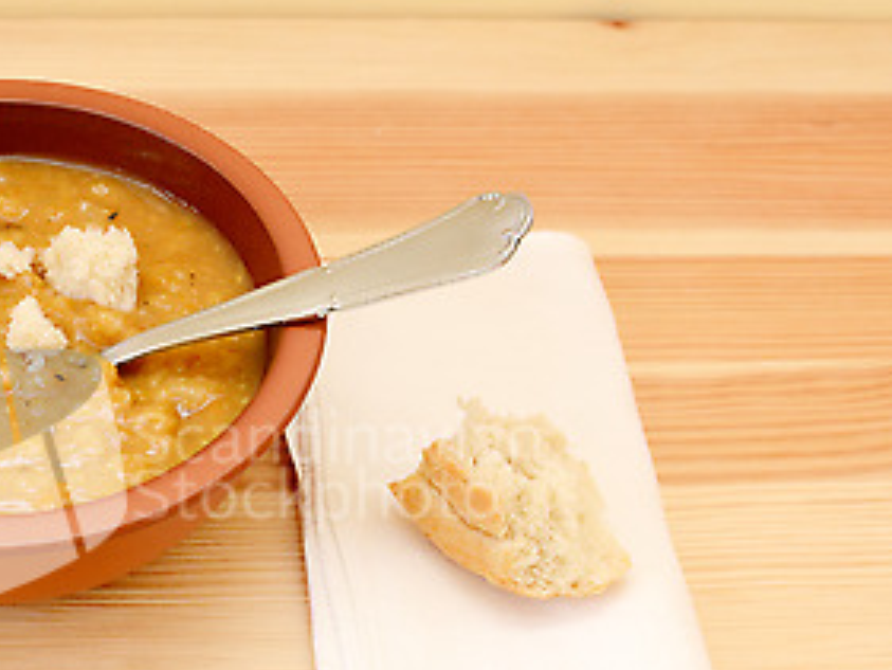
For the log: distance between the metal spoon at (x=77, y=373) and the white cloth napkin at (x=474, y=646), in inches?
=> 4.4 inches
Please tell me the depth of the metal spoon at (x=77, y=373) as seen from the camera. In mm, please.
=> 518 millimetres
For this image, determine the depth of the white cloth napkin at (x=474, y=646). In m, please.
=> 0.509 metres
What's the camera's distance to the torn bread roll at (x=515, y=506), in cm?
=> 51.4 centimetres
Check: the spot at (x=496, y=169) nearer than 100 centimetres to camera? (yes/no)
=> yes
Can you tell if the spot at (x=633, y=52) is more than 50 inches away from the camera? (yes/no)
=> no
